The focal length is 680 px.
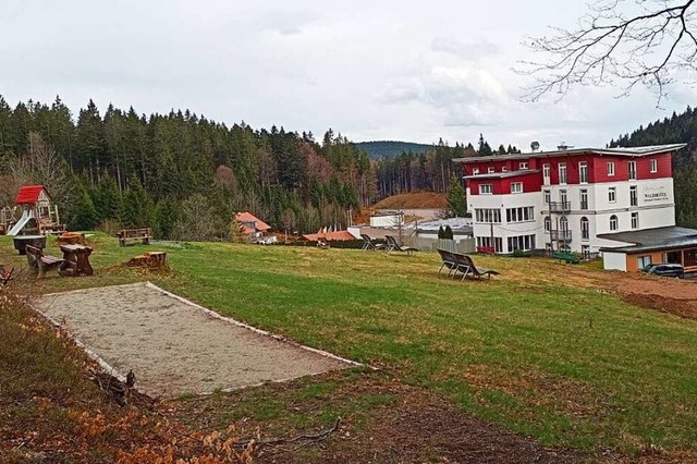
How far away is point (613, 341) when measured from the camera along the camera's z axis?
39.8 ft

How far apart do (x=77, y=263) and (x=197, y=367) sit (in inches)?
351

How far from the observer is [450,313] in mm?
13773

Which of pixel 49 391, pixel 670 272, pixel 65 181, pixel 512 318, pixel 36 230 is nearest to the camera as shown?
pixel 49 391

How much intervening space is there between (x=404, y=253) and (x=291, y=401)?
27.5 metres

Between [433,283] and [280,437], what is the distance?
46.7 ft

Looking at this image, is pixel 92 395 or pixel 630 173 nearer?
pixel 92 395

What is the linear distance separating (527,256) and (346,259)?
29.1m

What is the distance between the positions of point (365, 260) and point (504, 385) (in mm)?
19207

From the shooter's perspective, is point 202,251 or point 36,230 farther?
point 36,230

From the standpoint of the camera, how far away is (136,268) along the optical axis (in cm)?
1691

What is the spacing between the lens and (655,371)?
32.1ft

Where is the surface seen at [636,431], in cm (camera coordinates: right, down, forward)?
(288, 200, 678)

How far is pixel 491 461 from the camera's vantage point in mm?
5668

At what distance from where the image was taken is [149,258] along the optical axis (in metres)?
17.0

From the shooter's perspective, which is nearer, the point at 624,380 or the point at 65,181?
the point at 624,380

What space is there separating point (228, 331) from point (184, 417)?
405 centimetres

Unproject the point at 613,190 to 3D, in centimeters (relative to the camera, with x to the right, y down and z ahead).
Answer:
(2101, -332, 5372)

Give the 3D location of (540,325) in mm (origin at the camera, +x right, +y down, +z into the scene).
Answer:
(3774, 1828, 13312)

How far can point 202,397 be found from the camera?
24.2ft

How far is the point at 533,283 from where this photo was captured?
2366 cm

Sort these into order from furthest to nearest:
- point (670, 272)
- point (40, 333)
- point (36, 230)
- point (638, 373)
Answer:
point (670, 272) → point (36, 230) → point (638, 373) → point (40, 333)

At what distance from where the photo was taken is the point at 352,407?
6.96 m
